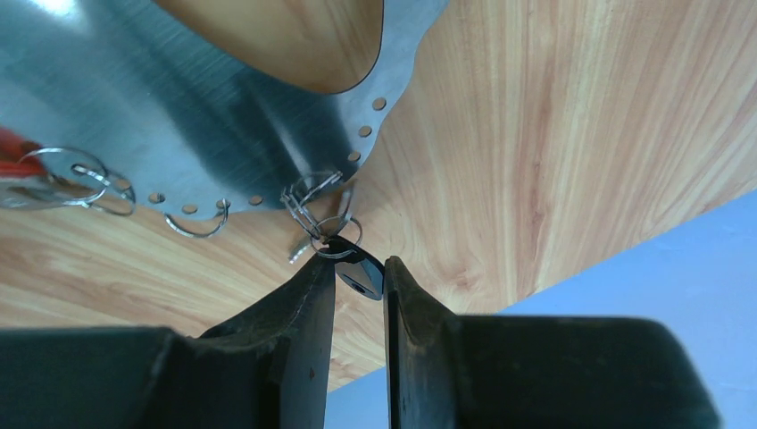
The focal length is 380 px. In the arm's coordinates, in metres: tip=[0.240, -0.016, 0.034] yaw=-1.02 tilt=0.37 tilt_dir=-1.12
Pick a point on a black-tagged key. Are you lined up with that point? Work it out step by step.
Black-tagged key: pixel (358, 267)
Going straight down, the gripper lands at: (359, 258)
Error right in the image ≈ -0.002 m
Error up in the image ≈ 0.005 m (as if seen from straight overhead; perspective puts the point's pixel below the landing spot)
Image right, in the arm's axes = (cos(yaw), sin(yaw)) = (cos(-1.02), sin(-1.02)) = (0.523, -0.852)
Image up, in the arm's axes = (-sin(yaw), cos(yaw)) = (0.852, 0.523)
Move = error right · image right + error up · image up = -0.002 · (0.523, -0.852) + 0.005 · (0.852, 0.523) = (0.003, 0.004) m
Goal = tip + move = (0.240, -0.016) + (0.003, 0.004) = (0.243, -0.012) m
Distance to move = √(0.003² + 0.004²) = 0.005 m
Lined up (within 0.02 m)? 0.005 < 0.02, so yes
